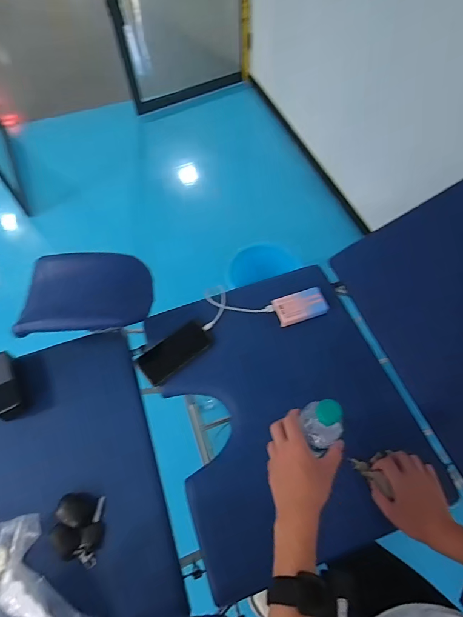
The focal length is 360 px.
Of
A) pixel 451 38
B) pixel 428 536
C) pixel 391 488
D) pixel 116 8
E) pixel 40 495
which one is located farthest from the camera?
pixel 116 8

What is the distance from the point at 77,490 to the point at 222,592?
0.301m

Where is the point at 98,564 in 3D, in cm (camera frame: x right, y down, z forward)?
(-21.7, 41.7, 58.4)

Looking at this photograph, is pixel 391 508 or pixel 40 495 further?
pixel 40 495

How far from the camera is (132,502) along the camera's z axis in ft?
2.054

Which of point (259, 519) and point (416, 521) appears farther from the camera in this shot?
point (259, 519)

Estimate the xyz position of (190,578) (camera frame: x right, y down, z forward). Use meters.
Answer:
(-0.071, 0.466, 0.620)

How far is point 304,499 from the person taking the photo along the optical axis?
437mm

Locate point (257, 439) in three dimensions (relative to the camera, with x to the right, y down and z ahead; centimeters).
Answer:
(5.5, 28.0, 76.5)

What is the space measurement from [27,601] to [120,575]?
130 millimetres

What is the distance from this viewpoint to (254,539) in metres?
0.647

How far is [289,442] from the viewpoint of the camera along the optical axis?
1.643 ft

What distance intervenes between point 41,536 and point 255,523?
367mm

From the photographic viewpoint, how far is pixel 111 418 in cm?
69.6

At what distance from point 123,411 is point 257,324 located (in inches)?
13.10

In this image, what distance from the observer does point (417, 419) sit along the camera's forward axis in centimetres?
70.7

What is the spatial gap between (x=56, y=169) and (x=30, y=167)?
0.568 ft

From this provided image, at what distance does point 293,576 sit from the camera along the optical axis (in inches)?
15.04

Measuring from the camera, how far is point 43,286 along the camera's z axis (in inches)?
29.97

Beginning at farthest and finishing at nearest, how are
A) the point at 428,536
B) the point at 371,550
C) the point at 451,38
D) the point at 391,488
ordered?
the point at 451,38
the point at 371,550
the point at 391,488
the point at 428,536

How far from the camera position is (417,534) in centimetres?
54.5

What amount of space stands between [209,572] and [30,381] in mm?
502

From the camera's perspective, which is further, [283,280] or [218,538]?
[283,280]
